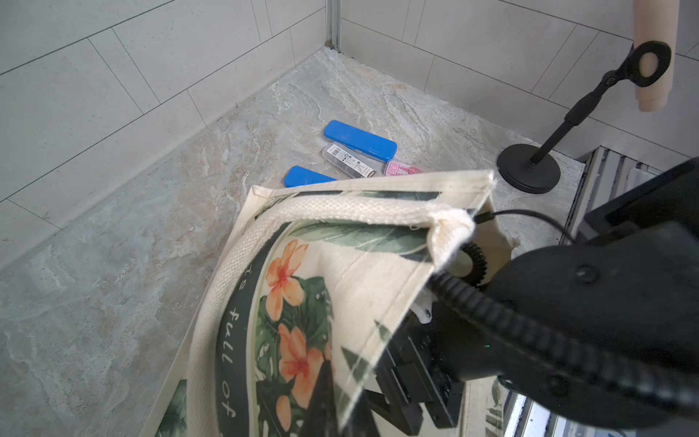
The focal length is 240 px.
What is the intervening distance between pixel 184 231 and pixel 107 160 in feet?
0.65

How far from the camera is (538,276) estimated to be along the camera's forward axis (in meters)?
0.10

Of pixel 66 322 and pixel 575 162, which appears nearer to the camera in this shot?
pixel 66 322

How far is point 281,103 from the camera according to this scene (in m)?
0.59

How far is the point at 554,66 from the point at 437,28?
10.23 inches

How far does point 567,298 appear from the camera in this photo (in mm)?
91

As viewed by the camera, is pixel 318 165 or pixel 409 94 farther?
pixel 409 94

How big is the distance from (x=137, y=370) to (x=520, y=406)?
20.13 inches

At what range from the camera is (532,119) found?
58.2cm

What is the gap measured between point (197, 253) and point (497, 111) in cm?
73.8

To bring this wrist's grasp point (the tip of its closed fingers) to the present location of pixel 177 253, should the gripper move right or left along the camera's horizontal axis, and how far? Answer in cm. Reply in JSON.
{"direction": "left", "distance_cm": 27.2}

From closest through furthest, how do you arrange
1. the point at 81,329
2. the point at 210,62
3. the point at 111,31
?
the point at 81,329 → the point at 111,31 → the point at 210,62

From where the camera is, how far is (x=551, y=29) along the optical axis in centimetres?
47.3

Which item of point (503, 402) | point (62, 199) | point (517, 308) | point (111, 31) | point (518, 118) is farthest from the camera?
point (518, 118)

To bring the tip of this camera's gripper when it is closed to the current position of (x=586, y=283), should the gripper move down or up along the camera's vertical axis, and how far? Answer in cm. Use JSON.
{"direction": "up", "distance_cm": 3.2}

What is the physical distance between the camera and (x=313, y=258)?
12.0 cm

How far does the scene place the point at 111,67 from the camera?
0.40 metres

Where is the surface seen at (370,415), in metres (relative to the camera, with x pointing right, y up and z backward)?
(0.008, -0.047, -0.065)

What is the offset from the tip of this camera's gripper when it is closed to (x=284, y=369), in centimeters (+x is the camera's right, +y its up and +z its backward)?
(-2.5, -0.9, -1.5)

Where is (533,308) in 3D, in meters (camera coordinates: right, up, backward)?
(0.076, -0.030, -0.096)

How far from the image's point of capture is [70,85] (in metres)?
0.37

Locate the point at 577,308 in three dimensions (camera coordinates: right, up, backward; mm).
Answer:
(86, -27, -88)

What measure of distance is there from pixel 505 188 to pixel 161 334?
2.086 ft

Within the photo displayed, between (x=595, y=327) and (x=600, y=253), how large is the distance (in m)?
0.02

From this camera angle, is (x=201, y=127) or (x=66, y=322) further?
(x=201, y=127)

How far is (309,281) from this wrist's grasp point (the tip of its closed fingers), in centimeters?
3.7

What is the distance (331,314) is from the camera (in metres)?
0.10
